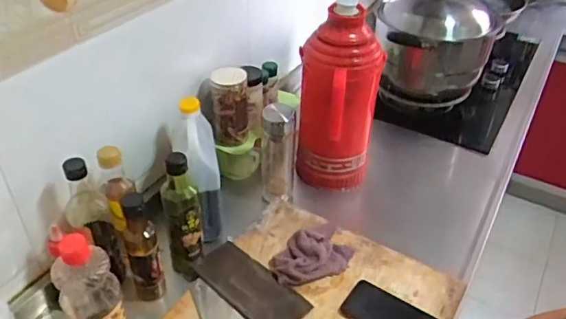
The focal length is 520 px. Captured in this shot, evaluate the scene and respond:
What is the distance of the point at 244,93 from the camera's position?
3.430ft

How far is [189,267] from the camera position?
875 millimetres

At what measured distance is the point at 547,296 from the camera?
2.009 m

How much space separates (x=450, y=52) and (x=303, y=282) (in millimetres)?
657

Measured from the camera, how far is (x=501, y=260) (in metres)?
2.099

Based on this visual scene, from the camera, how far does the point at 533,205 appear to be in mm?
2170

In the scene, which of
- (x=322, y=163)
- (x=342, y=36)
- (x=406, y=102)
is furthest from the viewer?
(x=406, y=102)

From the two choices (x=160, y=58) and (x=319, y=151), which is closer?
(x=160, y=58)

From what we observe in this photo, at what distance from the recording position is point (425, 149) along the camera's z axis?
4.215 ft

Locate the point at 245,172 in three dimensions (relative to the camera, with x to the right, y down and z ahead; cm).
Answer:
(-8.1, 2.7, 111.4)

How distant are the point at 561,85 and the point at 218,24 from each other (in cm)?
128.6

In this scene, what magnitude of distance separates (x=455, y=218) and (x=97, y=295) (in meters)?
0.933

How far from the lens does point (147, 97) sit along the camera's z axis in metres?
0.957

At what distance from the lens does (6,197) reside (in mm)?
728

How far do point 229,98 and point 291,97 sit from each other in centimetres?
29.3

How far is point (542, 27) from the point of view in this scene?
1.812 meters

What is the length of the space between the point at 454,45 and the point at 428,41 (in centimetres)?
6.6

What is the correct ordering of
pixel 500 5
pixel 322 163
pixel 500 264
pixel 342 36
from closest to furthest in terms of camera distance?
1. pixel 342 36
2. pixel 322 163
3. pixel 500 5
4. pixel 500 264

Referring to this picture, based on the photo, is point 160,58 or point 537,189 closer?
point 160,58

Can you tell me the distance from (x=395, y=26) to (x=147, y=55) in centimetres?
57.8

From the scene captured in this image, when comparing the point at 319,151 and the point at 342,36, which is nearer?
the point at 342,36

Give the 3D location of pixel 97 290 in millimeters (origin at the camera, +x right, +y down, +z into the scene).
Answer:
(-254, 179, 706)

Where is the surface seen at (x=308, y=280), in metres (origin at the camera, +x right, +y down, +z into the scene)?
(0.043, 0.200, 0.854)
